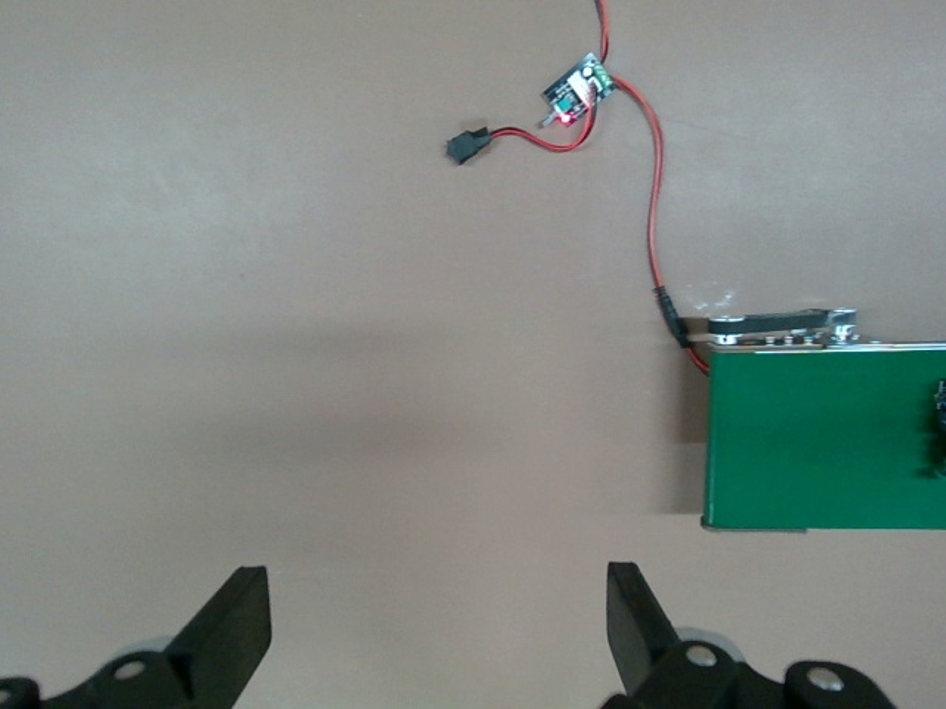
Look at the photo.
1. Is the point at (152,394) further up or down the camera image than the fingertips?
up
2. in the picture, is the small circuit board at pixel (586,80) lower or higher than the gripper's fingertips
higher
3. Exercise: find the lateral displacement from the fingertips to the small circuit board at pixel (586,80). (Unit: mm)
right by 98 mm
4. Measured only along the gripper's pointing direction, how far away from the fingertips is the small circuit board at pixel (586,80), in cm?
approx. 32.6 cm
